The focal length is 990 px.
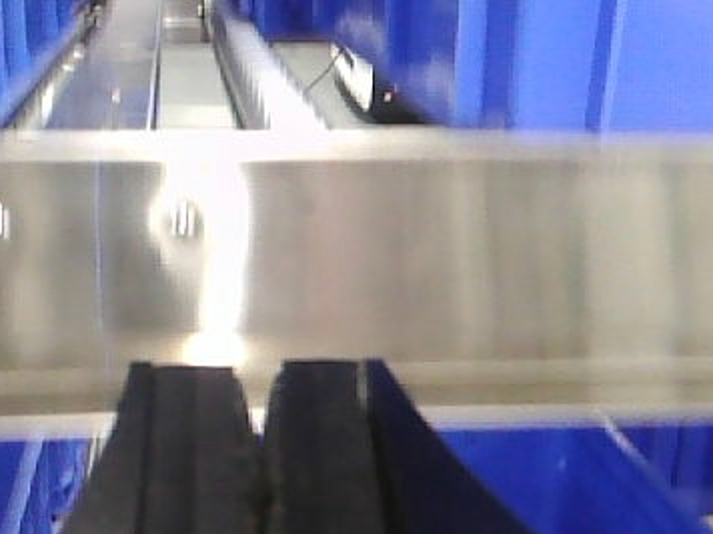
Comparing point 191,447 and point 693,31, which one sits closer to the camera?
point 191,447

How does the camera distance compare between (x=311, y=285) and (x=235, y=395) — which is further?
(x=311, y=285)

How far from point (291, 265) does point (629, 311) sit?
108 millimetres

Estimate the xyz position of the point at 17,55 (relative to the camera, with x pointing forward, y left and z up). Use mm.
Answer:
(433, 155, 97)

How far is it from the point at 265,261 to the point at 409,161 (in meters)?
0.05

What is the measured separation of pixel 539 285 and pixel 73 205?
5.70 inches

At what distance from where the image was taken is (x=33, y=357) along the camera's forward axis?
0.30 meters

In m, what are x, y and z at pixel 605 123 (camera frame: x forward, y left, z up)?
(0.323, -0.079, 0.046)

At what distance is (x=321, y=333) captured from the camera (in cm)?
30.9

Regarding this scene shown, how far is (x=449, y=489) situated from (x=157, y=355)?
22.0 centimetres

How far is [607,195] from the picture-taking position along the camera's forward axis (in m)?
0.32

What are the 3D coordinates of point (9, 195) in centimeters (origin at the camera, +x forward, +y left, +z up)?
(28.1, 10.2, 2.1)

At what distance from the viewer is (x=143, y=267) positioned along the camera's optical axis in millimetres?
295

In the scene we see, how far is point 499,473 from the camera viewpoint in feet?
3.12

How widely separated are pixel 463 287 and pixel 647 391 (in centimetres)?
7.4

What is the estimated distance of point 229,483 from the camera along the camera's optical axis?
9.2 centimetres

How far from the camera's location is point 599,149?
32.1cm

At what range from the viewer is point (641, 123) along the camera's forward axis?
33.2cm

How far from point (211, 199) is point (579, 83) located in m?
0.12

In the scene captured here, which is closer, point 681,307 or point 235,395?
point 235,395

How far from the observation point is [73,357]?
0.30 meters
